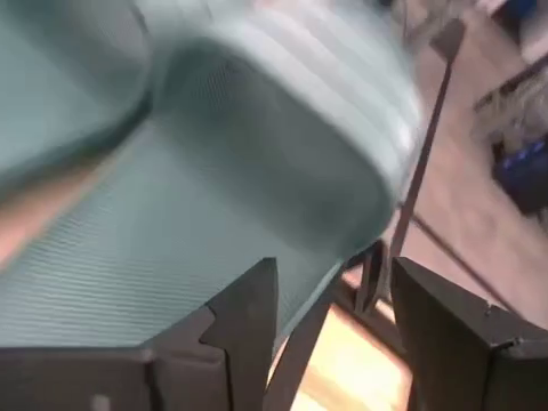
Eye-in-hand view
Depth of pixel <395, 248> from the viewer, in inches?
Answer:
72.6
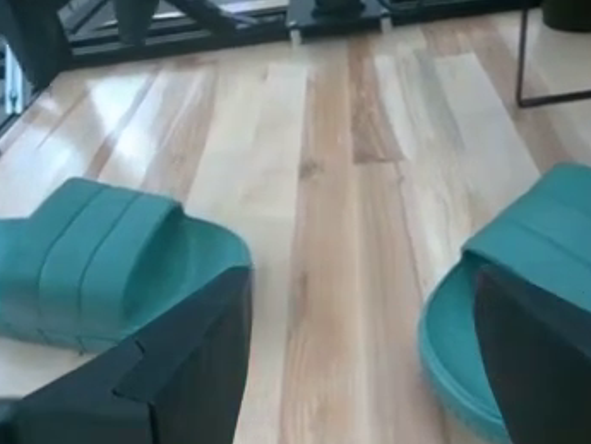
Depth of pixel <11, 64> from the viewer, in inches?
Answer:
25.0
